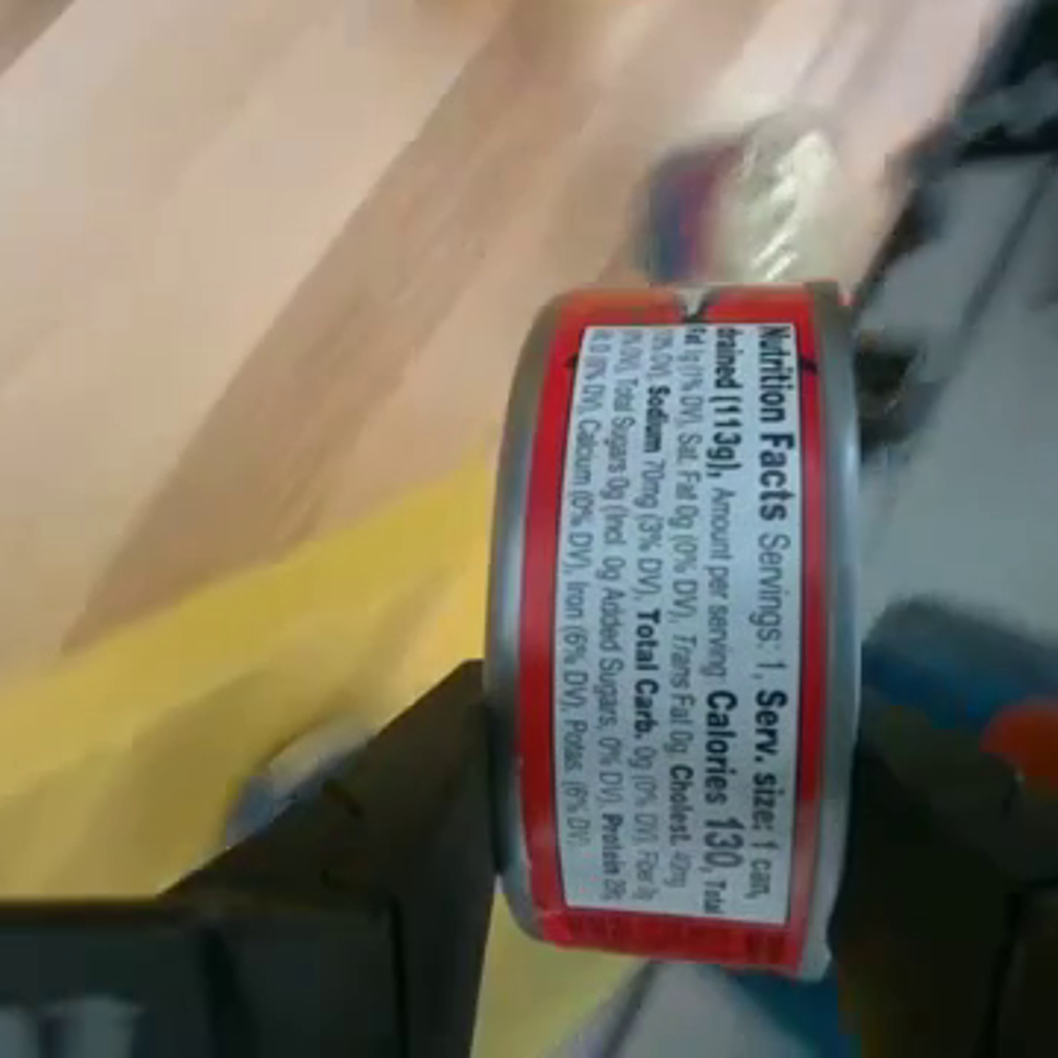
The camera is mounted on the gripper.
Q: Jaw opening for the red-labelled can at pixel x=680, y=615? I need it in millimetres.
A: 33
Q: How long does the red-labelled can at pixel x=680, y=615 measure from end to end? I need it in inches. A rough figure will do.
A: 3
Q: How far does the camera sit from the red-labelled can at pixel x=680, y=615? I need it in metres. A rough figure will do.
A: 0.09
